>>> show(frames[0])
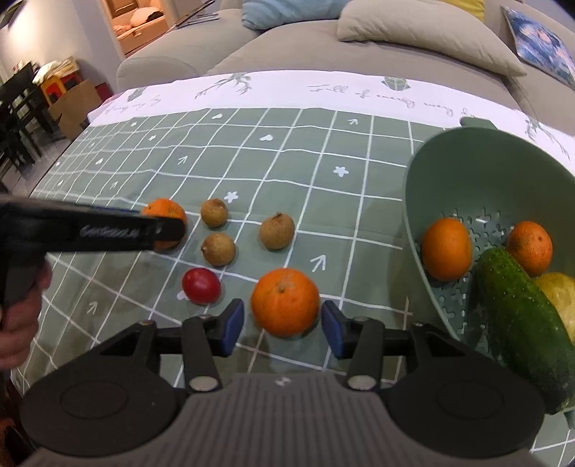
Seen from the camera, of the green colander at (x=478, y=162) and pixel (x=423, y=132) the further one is pixel (x=423, y=132).
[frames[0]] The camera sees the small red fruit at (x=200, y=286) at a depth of 18 cm.
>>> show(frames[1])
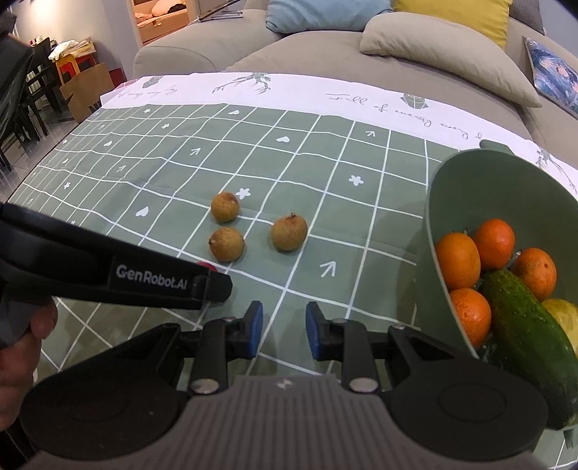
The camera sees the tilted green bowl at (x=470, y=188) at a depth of 17 cm.
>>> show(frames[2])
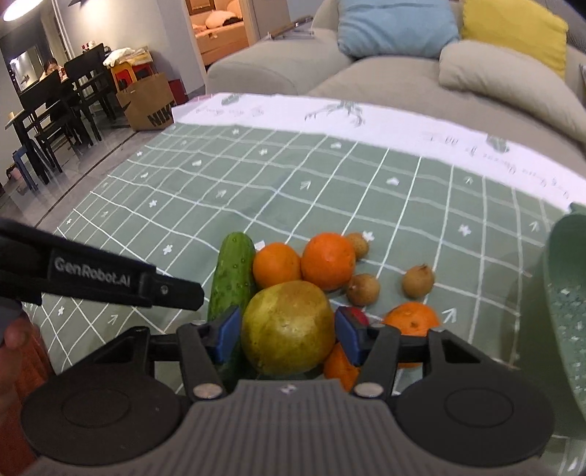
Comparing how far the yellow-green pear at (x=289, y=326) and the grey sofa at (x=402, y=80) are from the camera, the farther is the grey sofa.
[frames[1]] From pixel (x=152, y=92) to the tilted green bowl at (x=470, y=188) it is 58 cm.
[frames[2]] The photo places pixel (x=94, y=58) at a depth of 152 cm.
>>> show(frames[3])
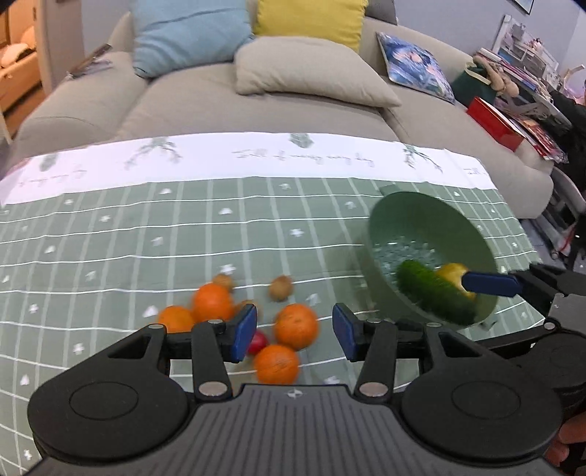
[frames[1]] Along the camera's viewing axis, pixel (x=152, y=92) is 46 cm out.
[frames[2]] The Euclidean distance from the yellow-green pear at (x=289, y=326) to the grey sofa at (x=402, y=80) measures 63 cm.
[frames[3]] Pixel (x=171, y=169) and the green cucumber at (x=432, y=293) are 43 cm apart.
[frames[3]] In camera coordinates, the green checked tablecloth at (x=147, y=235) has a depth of 33 cm.
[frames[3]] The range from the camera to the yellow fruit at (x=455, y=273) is 30 cm.
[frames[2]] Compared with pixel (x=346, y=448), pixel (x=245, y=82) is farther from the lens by 57 cm.
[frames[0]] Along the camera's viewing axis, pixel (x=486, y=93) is 34 cm out.
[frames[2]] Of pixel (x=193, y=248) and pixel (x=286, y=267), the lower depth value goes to pixel (x=286, y=267).
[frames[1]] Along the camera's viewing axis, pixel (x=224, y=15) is 65 cm out.
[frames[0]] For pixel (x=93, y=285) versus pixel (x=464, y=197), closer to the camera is pixel (x=464, y=197).
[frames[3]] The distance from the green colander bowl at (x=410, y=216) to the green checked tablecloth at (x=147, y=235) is 37 cm.
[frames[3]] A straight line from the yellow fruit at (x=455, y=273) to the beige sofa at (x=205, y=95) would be 67 cm long.
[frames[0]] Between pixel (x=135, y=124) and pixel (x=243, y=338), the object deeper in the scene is pixel (x=135, y=124).
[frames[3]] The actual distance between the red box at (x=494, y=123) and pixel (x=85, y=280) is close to 131 cm.
